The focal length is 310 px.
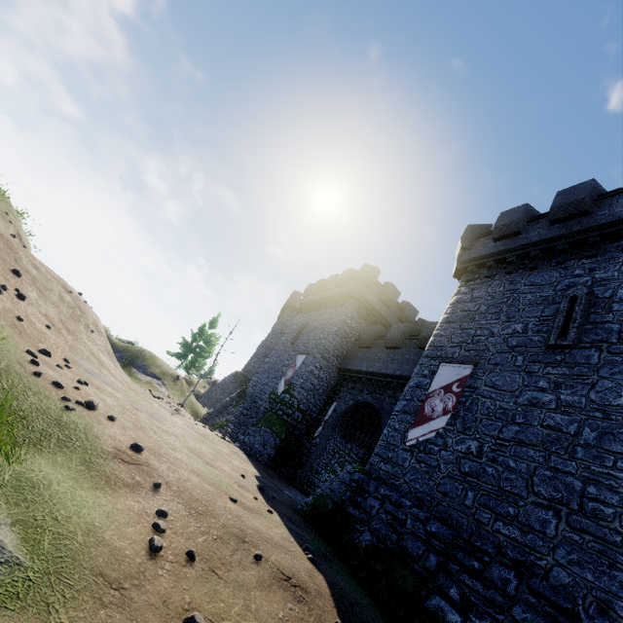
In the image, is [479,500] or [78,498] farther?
[479,500]

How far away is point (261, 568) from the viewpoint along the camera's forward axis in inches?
216

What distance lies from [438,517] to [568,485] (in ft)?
11.7

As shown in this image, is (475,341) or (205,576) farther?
(475,341)

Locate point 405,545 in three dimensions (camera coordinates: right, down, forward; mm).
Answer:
(2702, 6735, 8961)

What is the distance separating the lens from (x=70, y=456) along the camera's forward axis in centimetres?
516

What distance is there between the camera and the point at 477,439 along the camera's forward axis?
10.2m

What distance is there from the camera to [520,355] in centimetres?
1109

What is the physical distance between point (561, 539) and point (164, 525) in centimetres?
860

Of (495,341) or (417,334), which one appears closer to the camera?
(495,341)

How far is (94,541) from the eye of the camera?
12.2ft

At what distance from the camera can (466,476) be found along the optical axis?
9664mm

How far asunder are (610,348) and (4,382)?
1490 centimetres

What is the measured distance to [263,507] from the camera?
898 cm

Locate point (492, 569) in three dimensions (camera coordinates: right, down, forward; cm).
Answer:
(436, 625, 753)

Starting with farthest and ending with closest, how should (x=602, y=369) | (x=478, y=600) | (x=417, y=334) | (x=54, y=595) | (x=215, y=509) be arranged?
(x=417, y=334), (x=602, y=369), (x=478, y=600), (x=215, y=509), (x=54, y=595)

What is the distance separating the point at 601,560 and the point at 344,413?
14847mm

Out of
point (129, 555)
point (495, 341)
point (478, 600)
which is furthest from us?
point (495, 341)

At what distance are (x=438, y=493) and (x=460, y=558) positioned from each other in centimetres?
197

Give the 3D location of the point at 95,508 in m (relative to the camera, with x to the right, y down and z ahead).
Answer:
(-2.99, 2.73, 4.32)

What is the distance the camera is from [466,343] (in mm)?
13359

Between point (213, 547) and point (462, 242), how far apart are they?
1760 centimetres

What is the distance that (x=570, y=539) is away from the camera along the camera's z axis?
23.2 feet
